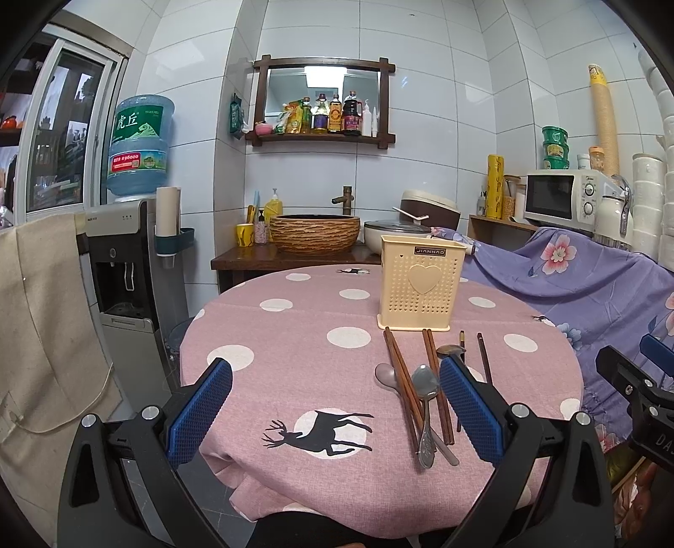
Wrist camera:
Prompt: What's the camera's distance to point (403, 464) (inches)? Format: JSON
Response: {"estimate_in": 7.3}

Prompt: Point to the round worktop, then give the depth in inches. Format: JSON
Response: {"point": [295, 337], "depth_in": 16.0}

